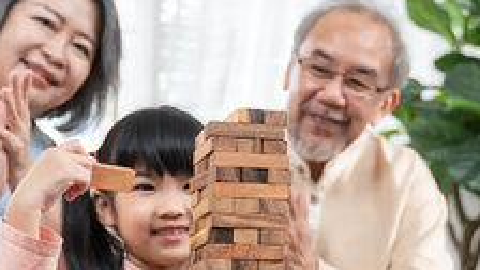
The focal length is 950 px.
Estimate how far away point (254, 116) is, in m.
0.96
